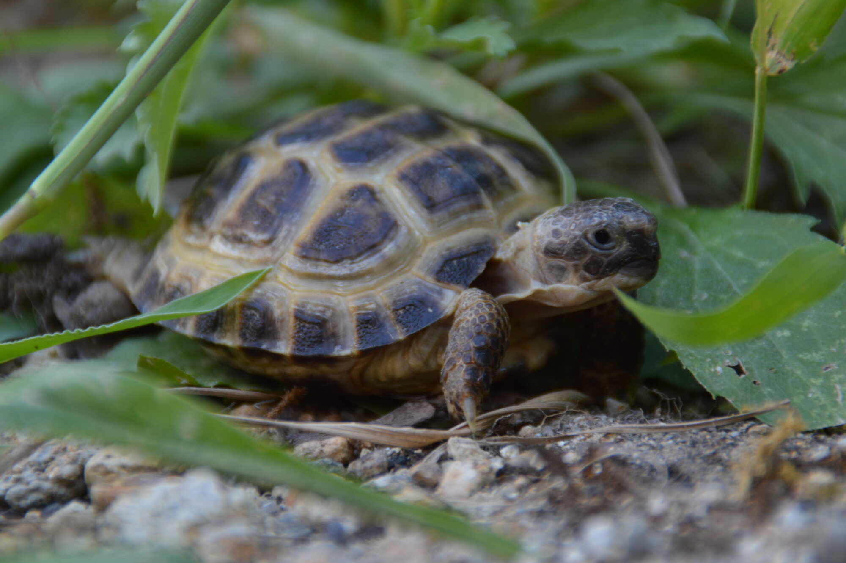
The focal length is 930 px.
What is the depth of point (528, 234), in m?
0.212
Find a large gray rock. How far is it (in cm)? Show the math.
Pixel: (182, 511)
Edge pixels: (99, 520), (259, 504)
Span in pixels = sqrt((259 - 99)^2 + (520 - 504)^2) = 161 px
Actual span: about 2.7 cm
Depth = focal length * actual span / span in pixels = 930 * 2.7 / 161 = 15.6 cm
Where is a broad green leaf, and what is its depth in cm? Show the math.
Pixel: (399, 77)
Edge pixels: (244, 11), (572, 178)
Span in pixels = sqrt((572 - 244)^2 + (178 - 11)^2) = 368 px
Actual span: about 10.2 cm
Depth = focal length * actual span / span in pixels = 930 * 10.2 / 368 = 25.8 cm
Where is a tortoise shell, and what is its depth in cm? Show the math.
Pixel: (346, 229)
Edge pixels: (133, 293), (552, 168)
Span in pixels = sqrt((552 - 133)^2 + (293 - 168)^2) = 437 px
Actual span: about 10.2 cm
Depth = focal length * actual span / span in pixels = 930 * 10.2 / 437 = 21.7 cm
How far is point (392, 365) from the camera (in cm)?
21.1
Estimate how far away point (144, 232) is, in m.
0.249
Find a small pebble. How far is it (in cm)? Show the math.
Pixel: (327, 449)
Edge pixels: (293, 448), (354, 450)
Span in pixels = sqrt((354 - 293)^2 + (450 - 448)^2) = 61 px
Actual span: about 1.2 cm
Depth = focal length * actual span / span in pixels = 930 * 1.2 / 61 = 18.3 cm
